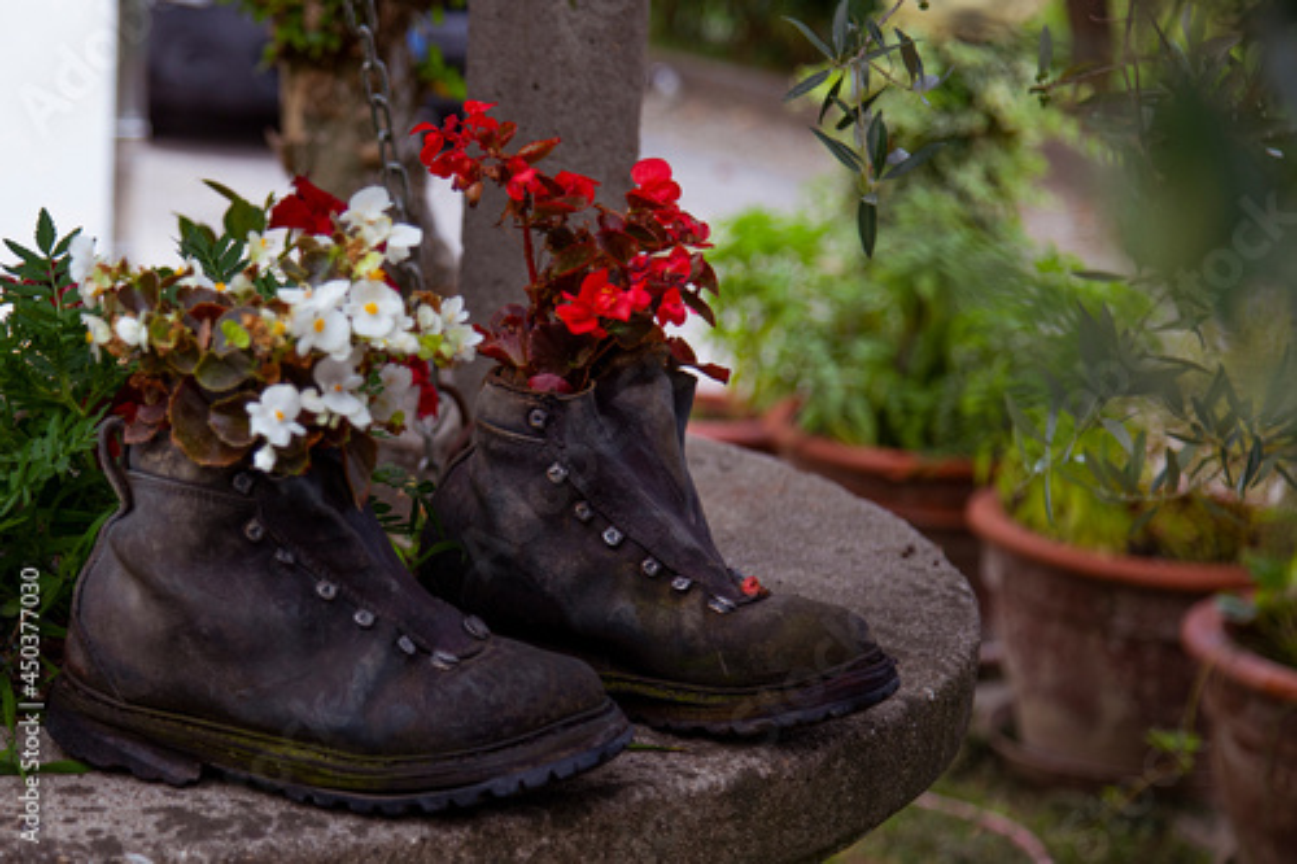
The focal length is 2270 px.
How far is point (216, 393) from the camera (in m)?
1.073
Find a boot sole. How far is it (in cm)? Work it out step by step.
Pixel: (325, 766)
Endpoints: (50, 735), (626, 745)
Span in pixels = sqrt((626 - 50)**2 + (745 - 735)**2) = 576 px
Real span ~ 27.2 cm
Distance from the camera = focal length * real span / span in pixels = 2270 * 27.2 / 576 = 107.2 cm
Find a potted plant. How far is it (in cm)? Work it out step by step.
Pixel: (278, 528)
Endpoints: (180, 227), (387, 813)
Span in pixels = sqrt((387 - 180)**2 + (813 - 227)**2) = 621 px
Real span ~ 29.7 cm
Distance from the camera = focal length * real span / span in pixels = 2270 * 29.7 / 621 = 108.6 cm
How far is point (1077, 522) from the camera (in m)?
2.504
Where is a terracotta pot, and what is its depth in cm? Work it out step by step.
Pixel: (1090, 644)
Endpoints: (994, 491), (1140, 774)
Span in pixels = sqrt((1140 - 994)**2 + (774 - 491)**2) = 318 px
Real span ~ 35.0 cm
Distance from the camera = focal length * real span / span in pixels = 2270 * 35.0 / 318 = 249.8 cm
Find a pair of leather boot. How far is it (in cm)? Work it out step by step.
Pixel: (398, 657)
Endpoints: (71, 642), (857, 618)
Span in pixels = sqrt((857 - 71)**2 + (642 - 618)**2) = 786 px
Real span ~ 38.0 cm
Distance from the camera = focal length * real span / span in pixels = 2270 * 38.0 / 786 = 109.7 cm
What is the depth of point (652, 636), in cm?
115.4
